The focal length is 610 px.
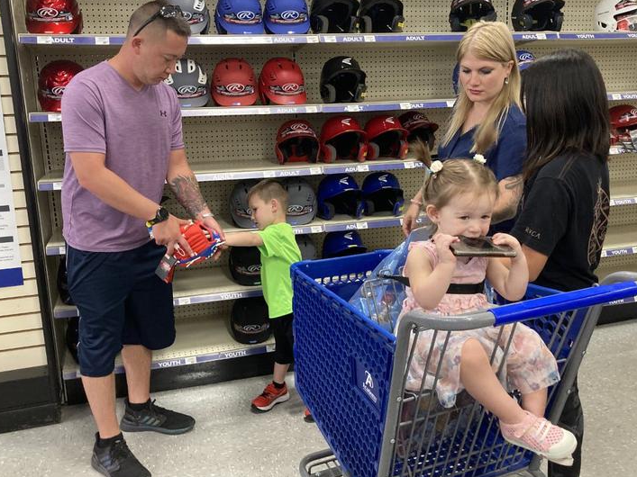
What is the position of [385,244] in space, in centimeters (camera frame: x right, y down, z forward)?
(48, 4, 435)

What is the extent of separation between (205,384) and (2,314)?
118 centimetres

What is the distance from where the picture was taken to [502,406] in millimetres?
1435

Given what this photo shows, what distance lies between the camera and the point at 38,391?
3.27 meters

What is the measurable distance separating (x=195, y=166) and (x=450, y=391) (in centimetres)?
260

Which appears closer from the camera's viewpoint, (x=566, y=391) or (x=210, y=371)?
(x=566, y=391)

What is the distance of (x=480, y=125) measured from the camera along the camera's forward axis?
2105mm

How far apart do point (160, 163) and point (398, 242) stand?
2143 millimetres

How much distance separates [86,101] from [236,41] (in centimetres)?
112

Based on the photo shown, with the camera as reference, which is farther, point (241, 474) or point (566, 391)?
point (241, 474)

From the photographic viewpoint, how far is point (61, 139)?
12.0 feet

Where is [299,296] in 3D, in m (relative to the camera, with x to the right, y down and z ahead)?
(-0.06, 0.19, 1.97)

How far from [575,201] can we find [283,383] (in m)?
2.03

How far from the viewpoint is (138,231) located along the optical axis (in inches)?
104

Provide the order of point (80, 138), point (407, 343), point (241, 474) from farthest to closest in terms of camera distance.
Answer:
point (241, 474), point (80, 138), point (407, 343)

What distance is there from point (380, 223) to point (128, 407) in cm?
174

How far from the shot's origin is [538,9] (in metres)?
3.90

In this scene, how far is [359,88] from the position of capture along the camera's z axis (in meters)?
3.58

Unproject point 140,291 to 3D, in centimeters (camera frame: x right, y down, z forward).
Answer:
(-82, 24, 287)

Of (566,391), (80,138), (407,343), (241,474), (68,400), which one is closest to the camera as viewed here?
(407,343)

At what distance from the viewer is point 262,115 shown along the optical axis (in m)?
3.96

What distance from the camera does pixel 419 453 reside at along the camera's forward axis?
1487 millimetres

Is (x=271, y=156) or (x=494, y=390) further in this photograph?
(x=271, y=156)
